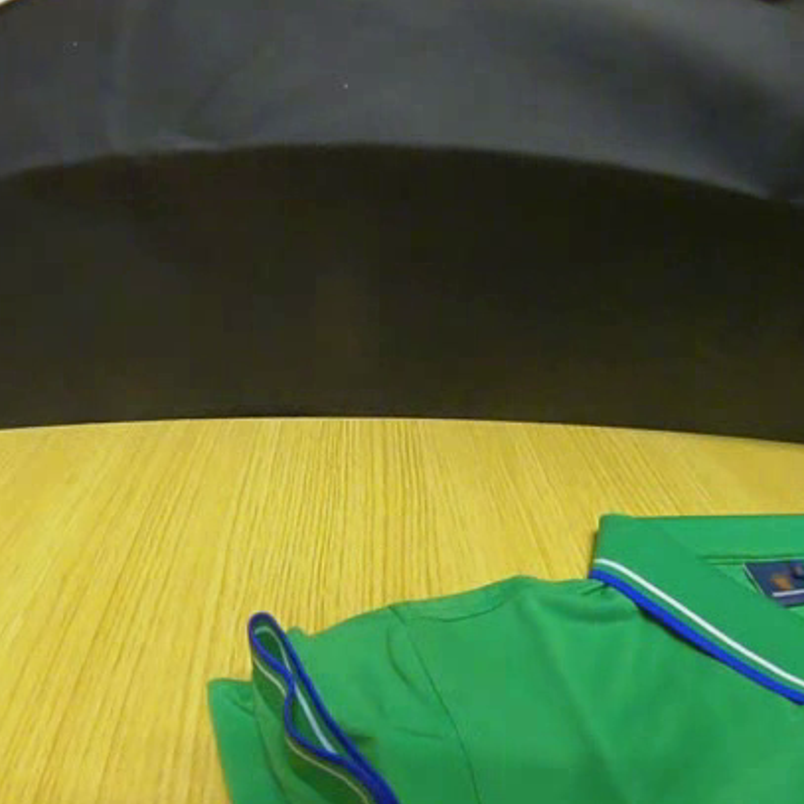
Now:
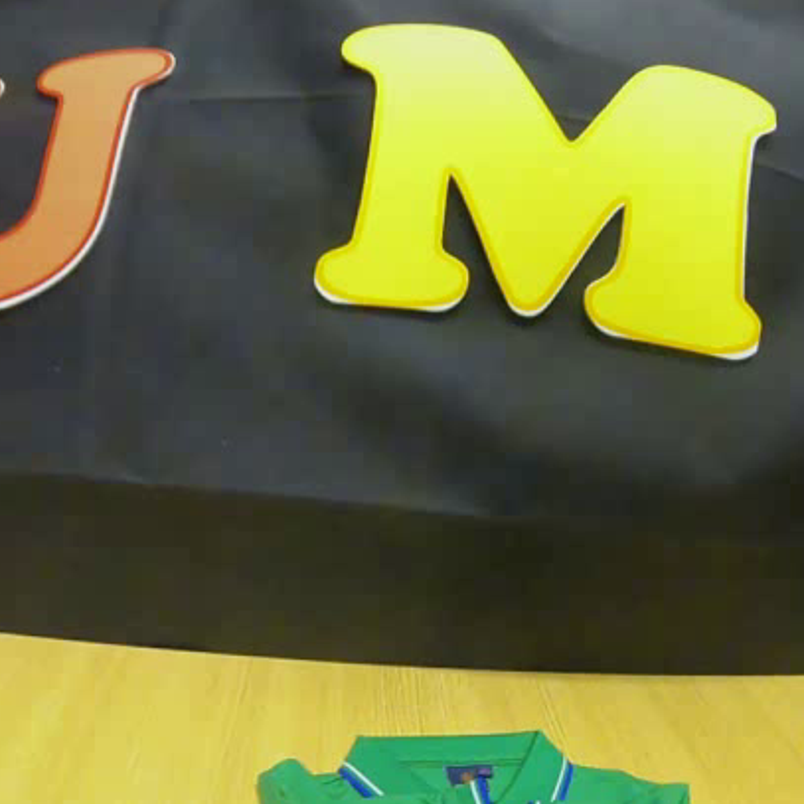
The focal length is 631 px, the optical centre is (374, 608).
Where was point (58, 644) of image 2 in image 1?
[83, 438]
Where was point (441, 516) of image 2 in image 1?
[691, 195]
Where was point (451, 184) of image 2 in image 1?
out of view
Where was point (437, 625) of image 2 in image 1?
[681, 364]
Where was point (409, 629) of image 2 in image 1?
[644, 369]
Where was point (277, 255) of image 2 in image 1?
out of view
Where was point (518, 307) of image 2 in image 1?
out of view
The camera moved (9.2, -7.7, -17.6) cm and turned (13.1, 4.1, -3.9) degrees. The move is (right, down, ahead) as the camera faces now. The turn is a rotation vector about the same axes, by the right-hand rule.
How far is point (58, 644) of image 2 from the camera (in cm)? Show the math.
In image 1: (83, 438)
Lens distortion: too large to triangulate
Estimated depth ≈ 47.5 cm
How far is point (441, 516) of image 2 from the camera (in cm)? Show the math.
In image 1: (691, 195)
Lens distortion: too large to triangulate
Estimated depth ≈ 42.8 cm
